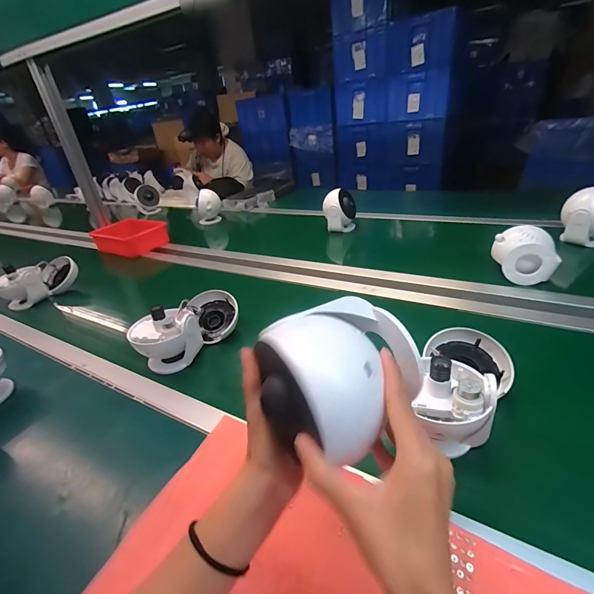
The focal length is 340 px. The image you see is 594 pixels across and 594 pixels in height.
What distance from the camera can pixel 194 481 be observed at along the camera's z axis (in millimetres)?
424

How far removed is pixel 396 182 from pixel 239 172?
122.3 cm

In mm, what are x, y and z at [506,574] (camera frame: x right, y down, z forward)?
(186, 246, 298)

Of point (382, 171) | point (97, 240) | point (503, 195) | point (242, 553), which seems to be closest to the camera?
point (242, 553)

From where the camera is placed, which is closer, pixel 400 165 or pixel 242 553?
pixel 242 553

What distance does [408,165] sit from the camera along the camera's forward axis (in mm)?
2440

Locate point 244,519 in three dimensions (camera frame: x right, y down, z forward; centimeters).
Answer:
(-4.1, 17.3, 26.2)

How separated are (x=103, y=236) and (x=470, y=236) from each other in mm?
2054

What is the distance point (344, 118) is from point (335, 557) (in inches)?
110.65

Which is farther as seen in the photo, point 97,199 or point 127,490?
point 97,199

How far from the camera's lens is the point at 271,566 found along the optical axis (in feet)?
1.08

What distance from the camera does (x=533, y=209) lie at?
214.4 cm

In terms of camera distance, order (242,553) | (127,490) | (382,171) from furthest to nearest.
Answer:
1. (382,171)
2. (127,490)
3. (242,553)

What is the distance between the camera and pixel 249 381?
278mm

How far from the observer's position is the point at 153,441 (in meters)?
0.48

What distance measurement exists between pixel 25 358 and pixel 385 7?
275.1cm

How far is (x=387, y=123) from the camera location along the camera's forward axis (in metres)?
2.42

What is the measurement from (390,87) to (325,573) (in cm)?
263.4

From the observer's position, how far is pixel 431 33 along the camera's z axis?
2021mm

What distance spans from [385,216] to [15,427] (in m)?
1.14

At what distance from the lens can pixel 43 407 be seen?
581mm

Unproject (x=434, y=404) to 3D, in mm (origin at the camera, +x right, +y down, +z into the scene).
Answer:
(165, 129, 404)

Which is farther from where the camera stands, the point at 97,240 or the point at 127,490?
the point at 97,240
